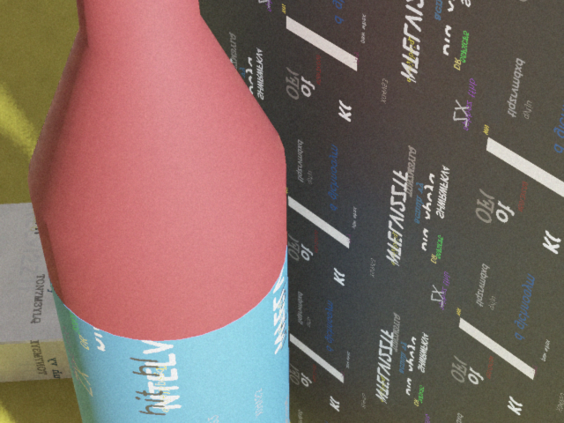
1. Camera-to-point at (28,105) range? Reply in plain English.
Depth: 65.4cm.
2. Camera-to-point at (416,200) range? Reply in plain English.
Depth: 35.4cm.
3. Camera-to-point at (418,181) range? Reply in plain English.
Depth: 34.9cm.
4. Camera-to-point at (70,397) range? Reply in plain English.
Depth: 51.8cm.
